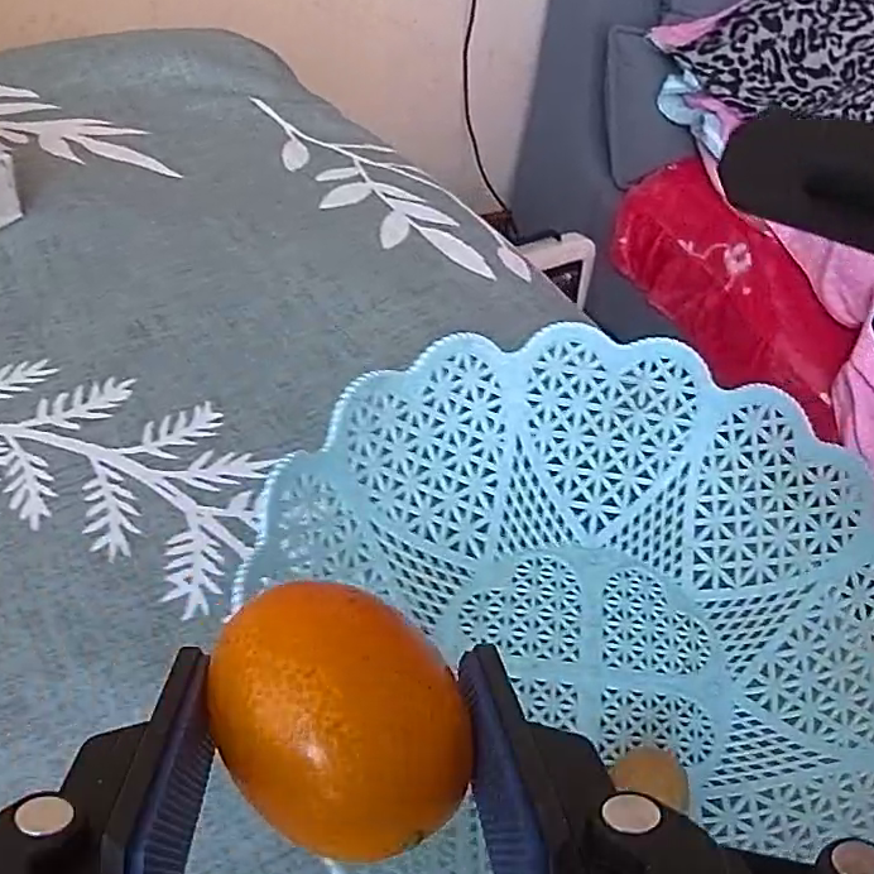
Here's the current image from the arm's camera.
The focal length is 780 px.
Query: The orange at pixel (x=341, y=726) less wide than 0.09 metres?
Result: yes
